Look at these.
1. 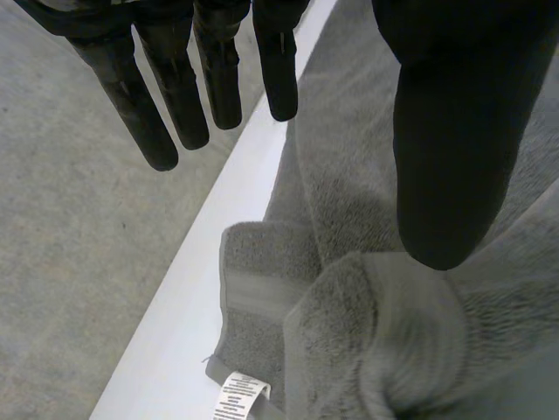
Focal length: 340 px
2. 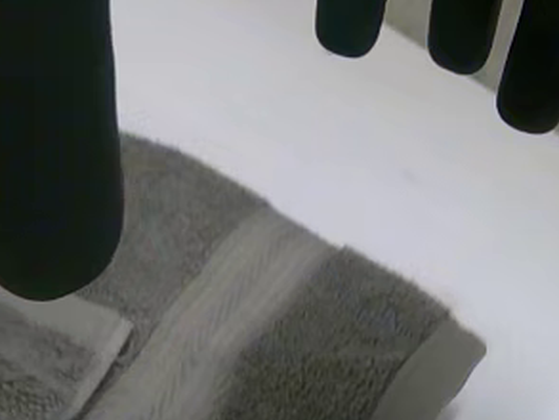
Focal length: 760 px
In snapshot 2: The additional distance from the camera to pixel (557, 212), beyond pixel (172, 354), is 29 cm.
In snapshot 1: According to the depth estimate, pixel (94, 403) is 56 cm from the camera.
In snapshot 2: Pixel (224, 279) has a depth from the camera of 28 cm.
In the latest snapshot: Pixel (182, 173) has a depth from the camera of 30 cm.
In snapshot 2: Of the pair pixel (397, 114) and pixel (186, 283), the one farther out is pixel (397, 114).
